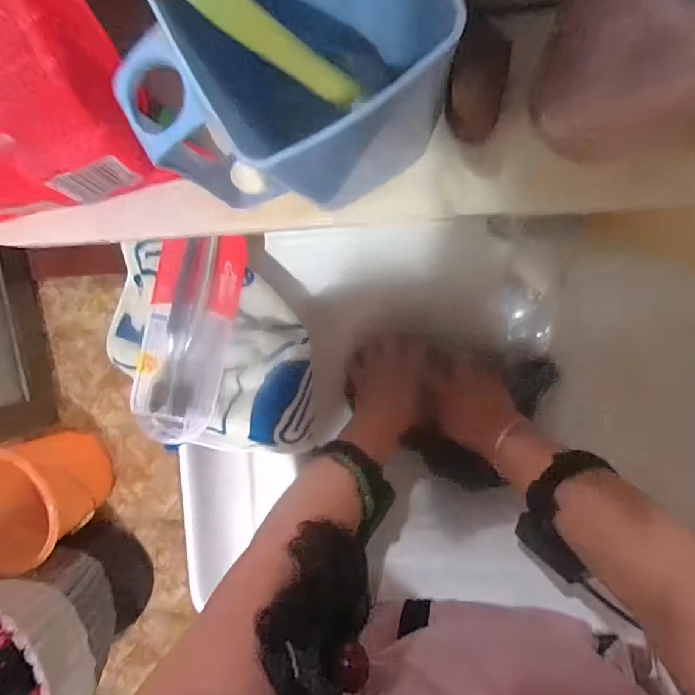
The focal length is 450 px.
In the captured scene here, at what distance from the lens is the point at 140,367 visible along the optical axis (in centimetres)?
43.8

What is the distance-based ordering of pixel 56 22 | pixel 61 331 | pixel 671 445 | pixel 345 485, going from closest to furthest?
pixel 56 22
pixel 345 485
pixel 671 445
pixel 61 331

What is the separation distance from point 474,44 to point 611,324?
0.408m

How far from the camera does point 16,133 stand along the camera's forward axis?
179mm

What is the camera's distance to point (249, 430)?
0.450 meters

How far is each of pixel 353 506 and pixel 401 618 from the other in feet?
0.396

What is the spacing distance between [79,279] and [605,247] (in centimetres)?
157.3

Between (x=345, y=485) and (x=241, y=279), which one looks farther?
(x=241, y=279)

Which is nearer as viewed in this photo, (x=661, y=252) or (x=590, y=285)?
(x=661, y=252)

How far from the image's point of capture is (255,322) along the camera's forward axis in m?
0.446

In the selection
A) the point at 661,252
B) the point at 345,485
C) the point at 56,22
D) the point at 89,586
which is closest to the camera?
the point at 56,22

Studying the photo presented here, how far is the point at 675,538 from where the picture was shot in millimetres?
293

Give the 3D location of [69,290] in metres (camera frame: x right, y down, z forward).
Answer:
(-0.918, -0.188, 1.491)

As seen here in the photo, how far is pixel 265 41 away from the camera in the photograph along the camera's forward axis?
15.7cm

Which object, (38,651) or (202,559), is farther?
(38,651)

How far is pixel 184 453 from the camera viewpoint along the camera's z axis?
478 millimetres

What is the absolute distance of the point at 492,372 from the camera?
1.784 feet

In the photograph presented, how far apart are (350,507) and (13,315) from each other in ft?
4.464

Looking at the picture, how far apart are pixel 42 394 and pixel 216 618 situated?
4.581 feet

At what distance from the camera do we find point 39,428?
1386 millimetres

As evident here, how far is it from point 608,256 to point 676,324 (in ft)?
0.314

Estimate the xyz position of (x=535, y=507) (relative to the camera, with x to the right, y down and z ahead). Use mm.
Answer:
(172, 146, 415)

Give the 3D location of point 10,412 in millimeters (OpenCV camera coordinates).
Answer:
(-970, 187, 1303)
